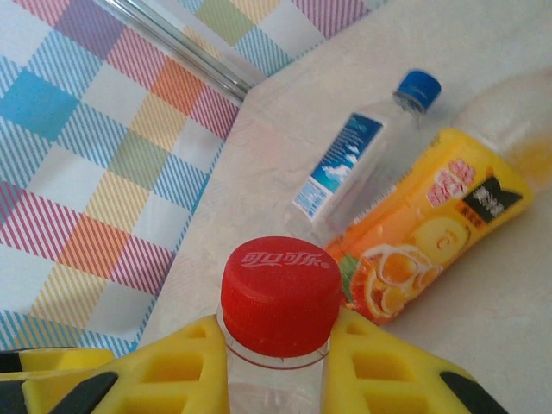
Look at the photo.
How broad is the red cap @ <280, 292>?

28 mm

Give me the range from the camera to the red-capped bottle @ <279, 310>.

72 mm

